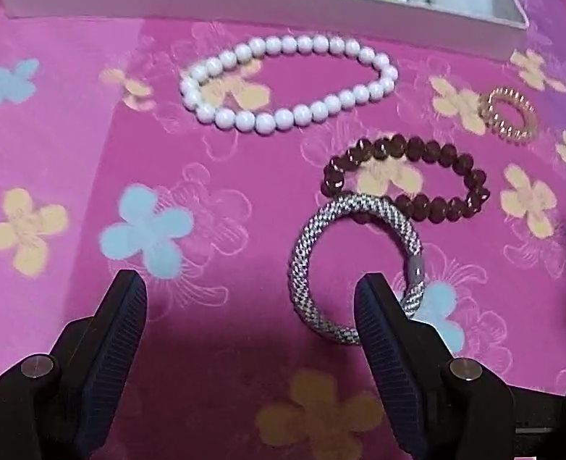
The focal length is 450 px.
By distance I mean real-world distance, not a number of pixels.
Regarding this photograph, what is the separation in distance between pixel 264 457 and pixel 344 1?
0.222 meters

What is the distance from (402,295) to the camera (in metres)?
0.177

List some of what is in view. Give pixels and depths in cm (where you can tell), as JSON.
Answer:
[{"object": "gold ring-shaped bracelet", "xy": [511, 114]}, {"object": "white tray", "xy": [254, 10], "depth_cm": 22.8}, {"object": "silver woven bangle", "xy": [355, 267]}, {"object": "white pearl bracelet", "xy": [290, 82]}, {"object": "dark brown bead bracelet", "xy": [406, 177]}]

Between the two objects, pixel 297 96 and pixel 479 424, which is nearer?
pixel 479 424

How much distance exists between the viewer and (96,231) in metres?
0.169

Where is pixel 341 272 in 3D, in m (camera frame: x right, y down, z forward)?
(0.023, 0.017, 0.178)

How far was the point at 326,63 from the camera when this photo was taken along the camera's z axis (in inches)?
9.15

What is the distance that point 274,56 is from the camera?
0.752ft

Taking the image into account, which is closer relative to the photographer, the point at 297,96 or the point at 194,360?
the point at 194,360

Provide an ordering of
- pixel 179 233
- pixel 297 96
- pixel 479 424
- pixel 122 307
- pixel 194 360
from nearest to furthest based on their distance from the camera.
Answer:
pixel 479 424, pixel 122 307, pixel 194 360, pixel 179 233, pixel 297 96

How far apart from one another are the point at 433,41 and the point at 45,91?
227mm

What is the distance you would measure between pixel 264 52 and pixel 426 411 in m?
0.199

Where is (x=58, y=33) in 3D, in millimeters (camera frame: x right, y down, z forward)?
(-130, -112, 217)

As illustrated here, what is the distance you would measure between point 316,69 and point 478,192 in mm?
107

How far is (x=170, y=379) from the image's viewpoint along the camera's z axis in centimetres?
14.9

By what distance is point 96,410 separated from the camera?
0.076m

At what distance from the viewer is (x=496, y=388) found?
0.247ft

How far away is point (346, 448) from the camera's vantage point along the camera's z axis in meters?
0.147
